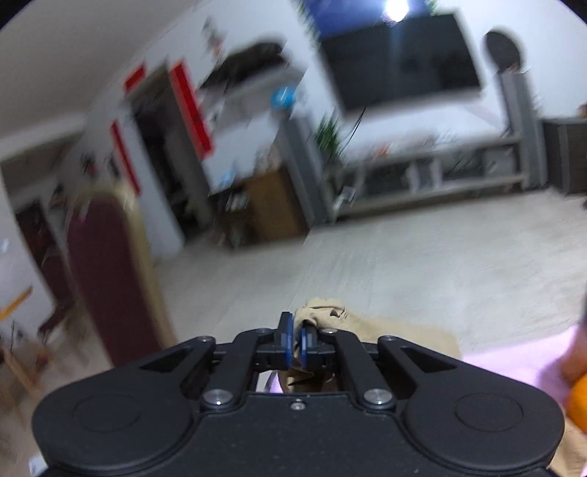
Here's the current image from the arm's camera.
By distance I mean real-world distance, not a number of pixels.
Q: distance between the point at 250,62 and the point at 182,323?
2.05 m.
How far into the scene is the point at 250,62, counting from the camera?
1.78 m.
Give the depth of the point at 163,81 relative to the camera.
2.44 m.
